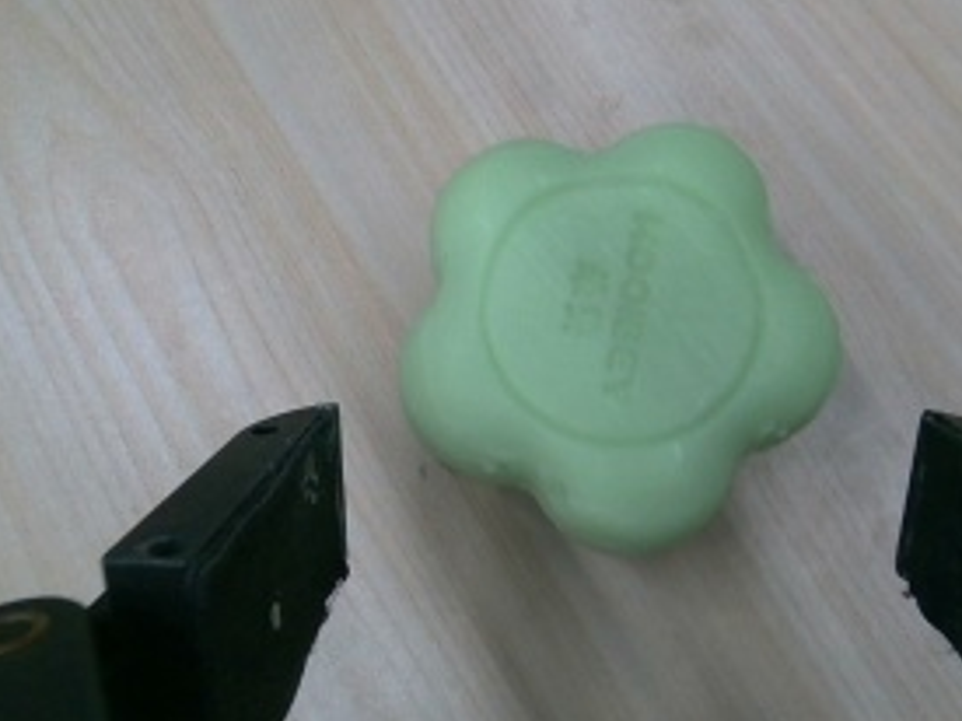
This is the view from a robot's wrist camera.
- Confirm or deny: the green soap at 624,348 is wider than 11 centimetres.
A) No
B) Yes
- A) No
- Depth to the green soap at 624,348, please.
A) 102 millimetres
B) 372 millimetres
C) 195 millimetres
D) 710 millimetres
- A) 102 millimetres
